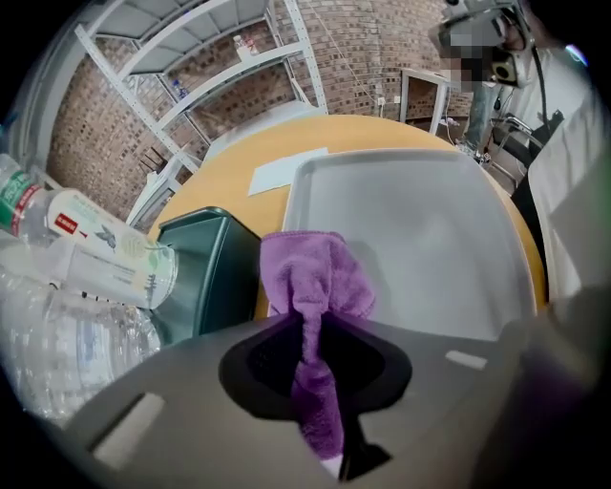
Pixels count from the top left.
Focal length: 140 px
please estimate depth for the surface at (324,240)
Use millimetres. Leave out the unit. 111
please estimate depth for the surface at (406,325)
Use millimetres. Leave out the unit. 94
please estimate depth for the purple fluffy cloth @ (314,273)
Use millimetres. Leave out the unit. 104
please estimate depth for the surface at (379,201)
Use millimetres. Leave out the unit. 147
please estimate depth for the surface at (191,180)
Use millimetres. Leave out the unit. 400
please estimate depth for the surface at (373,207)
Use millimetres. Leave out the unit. 146
